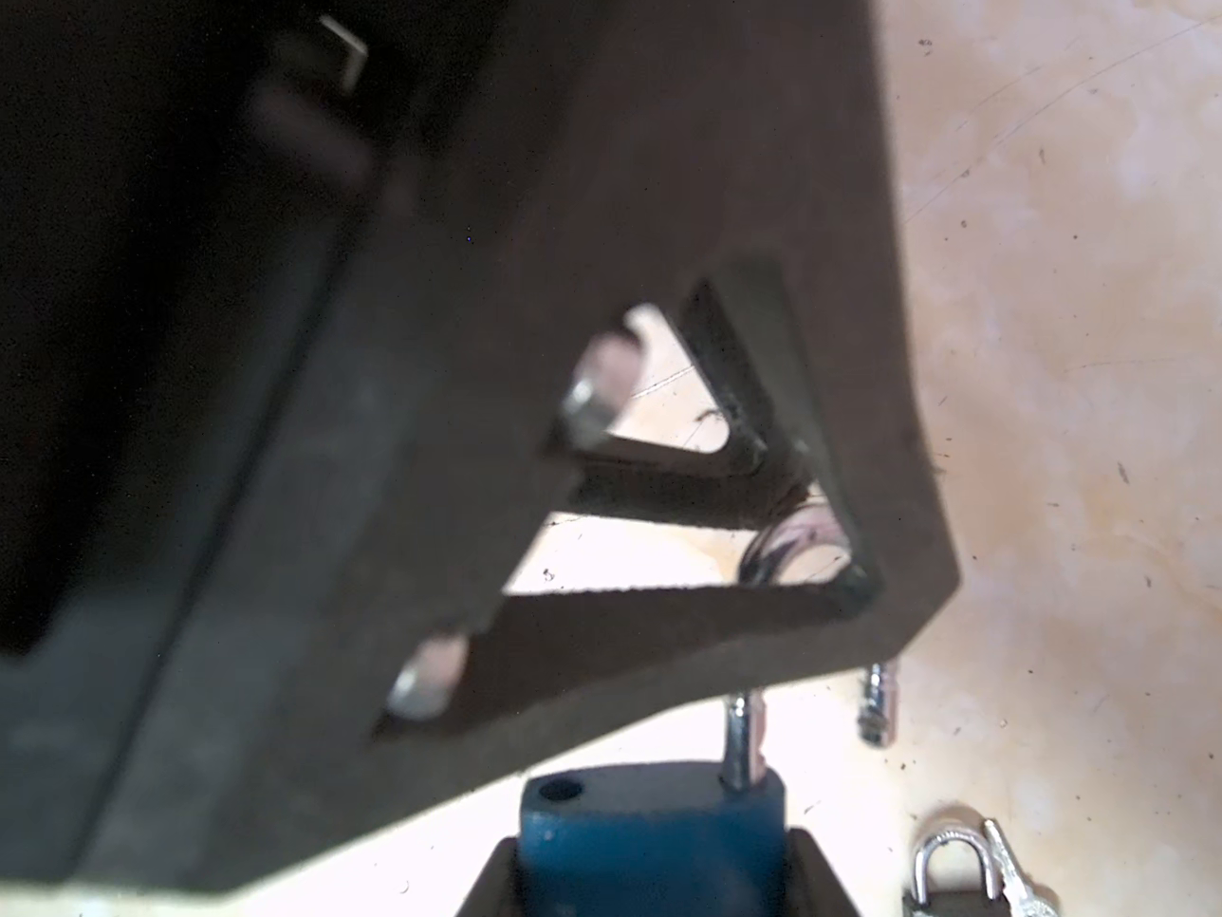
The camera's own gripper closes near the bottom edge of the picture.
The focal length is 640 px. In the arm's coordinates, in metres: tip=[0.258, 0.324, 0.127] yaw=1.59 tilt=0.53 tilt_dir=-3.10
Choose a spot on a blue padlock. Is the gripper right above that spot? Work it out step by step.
Blue padlock: at (652, 846)
Going straight down, the gripper lands at: (634, 880)
Gap right in the picture ~ 0.002 m
Gap up in the picture ~ 0.010 m
Picture right, in the arm's axes = (cos(yaw), sin(yaw)) = (cos(1.59), sin(1.59)) = (-0.019, 1.000)
Picture up, in the arm's axes = (-sin(yaw), cos(yaw)) = (-1.000, -0.019)
Move = gap right * picture right + gap up * picture up = 0.002 * (-0.019, 1.000) + 0.010 * (-1.000, -0.019) = (-0.010, 0.002) m
Target = tip + move = (0.258, 0.324) + (-0.010, 0.002) = (0.248, 0.326) m
Length of the move = sqrt((-0.010)**2 + 0.002**2) = 0.010 m
Lined up (within 0.02 m)? 0.010 < 0.02, so yes
